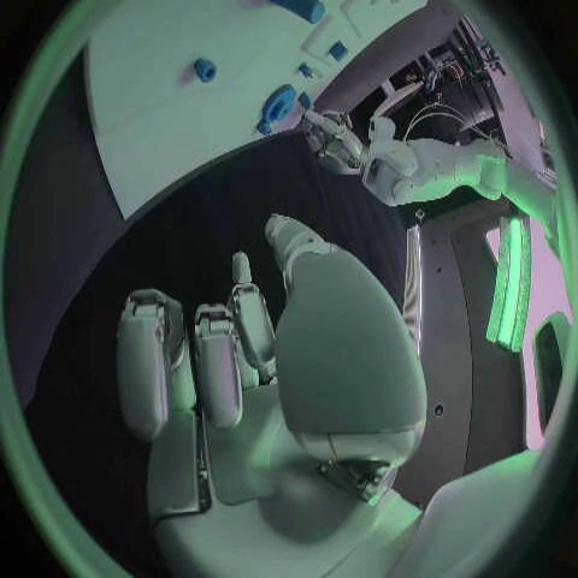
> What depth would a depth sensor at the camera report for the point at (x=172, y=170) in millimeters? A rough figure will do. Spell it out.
one hundred forty-nine millimetres
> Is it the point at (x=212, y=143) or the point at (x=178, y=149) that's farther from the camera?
the point at (x=212, y=143)
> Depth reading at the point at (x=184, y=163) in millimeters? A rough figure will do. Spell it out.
one hundred fifty-nine millimetres
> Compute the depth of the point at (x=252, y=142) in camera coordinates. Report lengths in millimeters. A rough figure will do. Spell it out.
two hundred fifty-seven millimetres
